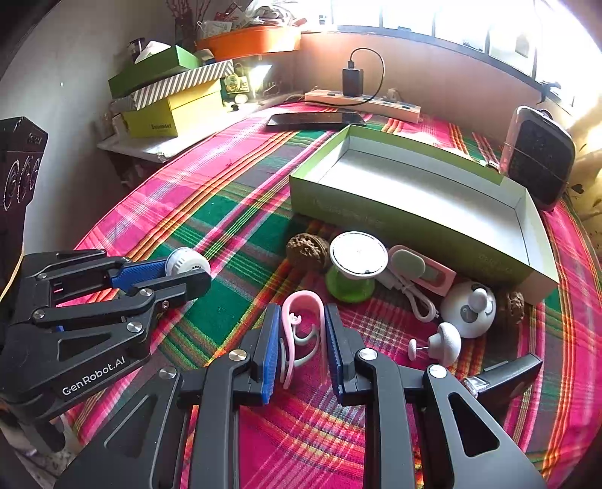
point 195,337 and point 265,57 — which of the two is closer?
point 195,337

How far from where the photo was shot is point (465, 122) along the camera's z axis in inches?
15.69

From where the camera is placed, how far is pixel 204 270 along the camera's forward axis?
0.448 feet

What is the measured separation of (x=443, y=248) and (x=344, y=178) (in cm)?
12.6

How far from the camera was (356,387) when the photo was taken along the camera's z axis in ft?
0.218

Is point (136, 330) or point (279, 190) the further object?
point (279, 190)

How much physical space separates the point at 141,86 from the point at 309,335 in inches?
18.07

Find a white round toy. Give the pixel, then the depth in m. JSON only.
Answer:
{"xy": [468, 308], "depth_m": 0.112}

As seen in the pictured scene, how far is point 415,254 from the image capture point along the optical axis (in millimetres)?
133

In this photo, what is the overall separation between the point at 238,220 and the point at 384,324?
14.6 cm

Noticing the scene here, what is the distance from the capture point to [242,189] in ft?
0.757

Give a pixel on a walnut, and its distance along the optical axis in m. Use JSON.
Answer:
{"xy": [306, 250], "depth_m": 0.143}

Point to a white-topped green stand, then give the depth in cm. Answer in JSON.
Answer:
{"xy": [355, 267], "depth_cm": 12.1}

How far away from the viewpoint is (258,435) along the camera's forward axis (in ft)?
0.305

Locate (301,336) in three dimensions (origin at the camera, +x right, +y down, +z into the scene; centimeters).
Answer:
(0.2, 4.5, 11.8)

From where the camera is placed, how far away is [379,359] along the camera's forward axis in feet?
0.243

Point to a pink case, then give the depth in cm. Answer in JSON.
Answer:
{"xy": [423, 269], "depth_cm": 12.7}

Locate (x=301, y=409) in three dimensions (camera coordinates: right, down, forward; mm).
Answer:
(1, 83, 103)

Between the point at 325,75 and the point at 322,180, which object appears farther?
the point at 325,75

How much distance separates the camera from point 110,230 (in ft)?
0.695

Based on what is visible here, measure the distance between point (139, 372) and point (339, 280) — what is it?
15.1 centimetres

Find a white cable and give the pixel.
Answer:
[414, 297]
